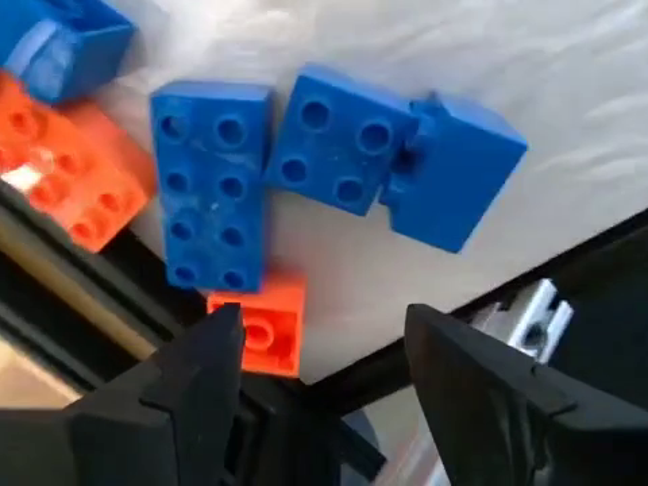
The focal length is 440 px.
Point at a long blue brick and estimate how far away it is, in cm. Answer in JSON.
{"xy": [213, 182], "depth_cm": 12.2}
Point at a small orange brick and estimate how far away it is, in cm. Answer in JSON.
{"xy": [270, 331], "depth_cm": 14.5}
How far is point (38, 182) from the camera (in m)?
0.130
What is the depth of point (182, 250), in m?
0.136
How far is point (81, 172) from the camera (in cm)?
12.8
